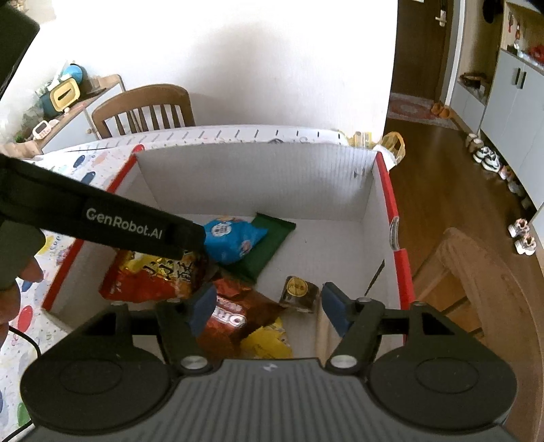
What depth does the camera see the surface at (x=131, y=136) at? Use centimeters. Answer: 52 cm.
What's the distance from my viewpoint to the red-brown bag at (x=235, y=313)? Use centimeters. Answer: 19 cm.
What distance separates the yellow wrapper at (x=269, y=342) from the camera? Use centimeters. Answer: 18 cm.
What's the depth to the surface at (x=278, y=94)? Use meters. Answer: 1.01 m.
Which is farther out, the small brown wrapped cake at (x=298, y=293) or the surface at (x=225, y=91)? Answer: The surface at (x=225, y=91).
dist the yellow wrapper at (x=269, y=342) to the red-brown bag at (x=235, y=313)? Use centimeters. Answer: 4 cm.
